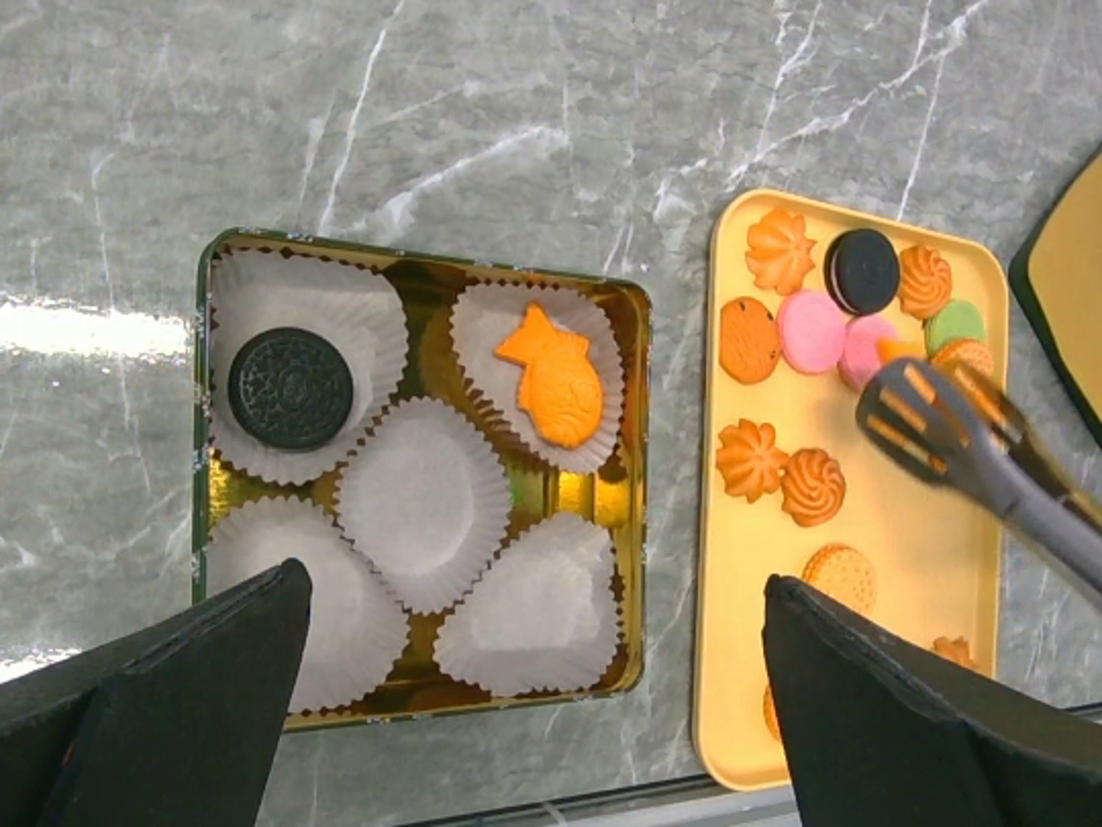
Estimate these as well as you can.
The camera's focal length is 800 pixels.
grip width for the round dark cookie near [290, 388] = 0.045 m
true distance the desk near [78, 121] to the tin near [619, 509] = 0.253 m
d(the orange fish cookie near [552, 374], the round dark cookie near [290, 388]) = 0.108 m
